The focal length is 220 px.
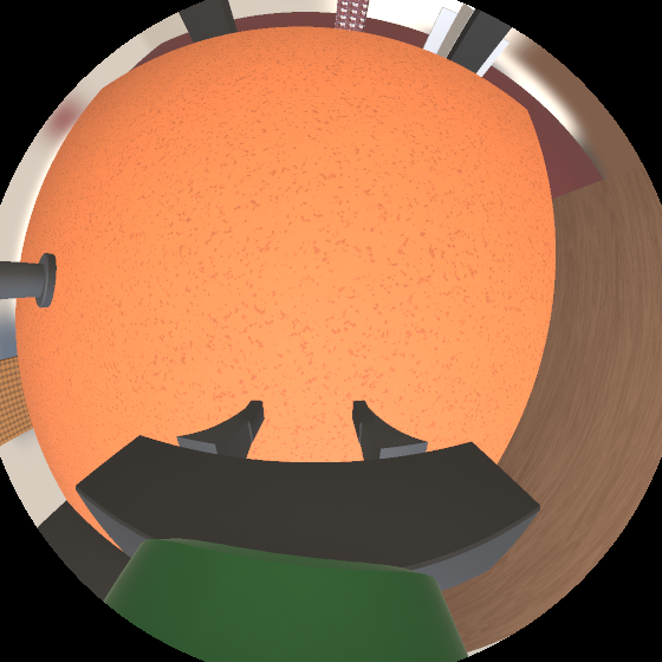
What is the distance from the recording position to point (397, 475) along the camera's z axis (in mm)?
50

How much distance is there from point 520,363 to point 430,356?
0.408 ft

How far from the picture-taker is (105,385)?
6.16 inches

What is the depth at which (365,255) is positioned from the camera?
0.16 m

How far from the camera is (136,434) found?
0.16 m

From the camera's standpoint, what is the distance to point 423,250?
0.518 feet

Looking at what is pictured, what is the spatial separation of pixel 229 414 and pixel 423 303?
0.18m

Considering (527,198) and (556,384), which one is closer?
(527,198)

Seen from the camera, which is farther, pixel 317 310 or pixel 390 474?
pixel 317 310

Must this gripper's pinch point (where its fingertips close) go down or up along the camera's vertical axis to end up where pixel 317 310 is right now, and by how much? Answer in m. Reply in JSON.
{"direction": "up", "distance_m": 0.065}

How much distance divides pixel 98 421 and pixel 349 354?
13.74 inches

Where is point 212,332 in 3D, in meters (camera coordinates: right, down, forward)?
(-0.094, 0.001, 0.157)

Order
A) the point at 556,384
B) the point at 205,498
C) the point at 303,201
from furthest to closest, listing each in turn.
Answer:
the point at 556,384 → the point at 303,201 → the point at 205,498

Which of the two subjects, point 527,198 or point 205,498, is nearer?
point 205,498

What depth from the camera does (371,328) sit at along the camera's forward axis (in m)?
0.16

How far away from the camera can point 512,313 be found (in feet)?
0.55

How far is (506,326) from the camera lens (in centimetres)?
16.9

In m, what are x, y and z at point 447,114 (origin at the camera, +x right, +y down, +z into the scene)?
(0.137, -0.254, 0.141)

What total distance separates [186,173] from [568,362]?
2.340ft

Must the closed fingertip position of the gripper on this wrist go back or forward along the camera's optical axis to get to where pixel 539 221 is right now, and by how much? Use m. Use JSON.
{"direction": "forward", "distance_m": 0.028}

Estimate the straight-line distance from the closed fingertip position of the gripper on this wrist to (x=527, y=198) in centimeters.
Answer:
33.2

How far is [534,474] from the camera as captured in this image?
0.862ft

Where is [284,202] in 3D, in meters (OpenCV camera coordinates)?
(-0.036, -0.100, 0.149)

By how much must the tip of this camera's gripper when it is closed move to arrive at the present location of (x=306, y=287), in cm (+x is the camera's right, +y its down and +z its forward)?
(-0.3, -8.1, 2.7)

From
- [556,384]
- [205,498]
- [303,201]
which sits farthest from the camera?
[556,384]

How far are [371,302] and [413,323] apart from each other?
37mm

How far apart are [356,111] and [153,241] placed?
0.23m
